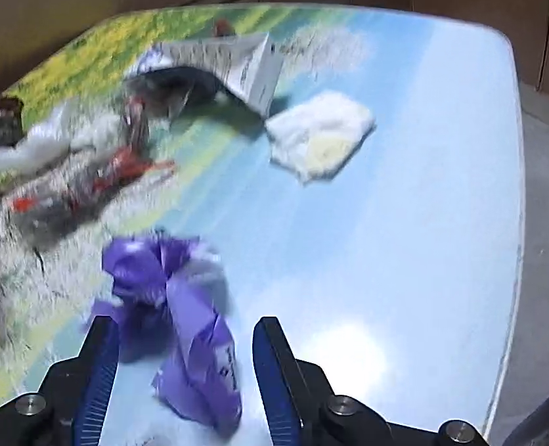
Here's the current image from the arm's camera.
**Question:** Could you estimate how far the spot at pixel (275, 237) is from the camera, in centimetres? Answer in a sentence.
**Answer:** The distance between the lens and the spot at pixel (275, 237) is 21.2 centimeters.

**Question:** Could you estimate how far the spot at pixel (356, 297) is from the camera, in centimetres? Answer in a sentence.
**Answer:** The distance between the lens and the spot at pixel (356, 297) is 18.3 centimeters.

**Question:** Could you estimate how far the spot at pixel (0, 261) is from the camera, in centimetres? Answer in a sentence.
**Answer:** The distance between the lens and the spot at pixel (0, 261) is 22.3 centimeters.

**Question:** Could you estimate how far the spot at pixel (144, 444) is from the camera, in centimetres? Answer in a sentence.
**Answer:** The distance between the lens and the spot at pixel (144, 444) is 14.4 centimeters.

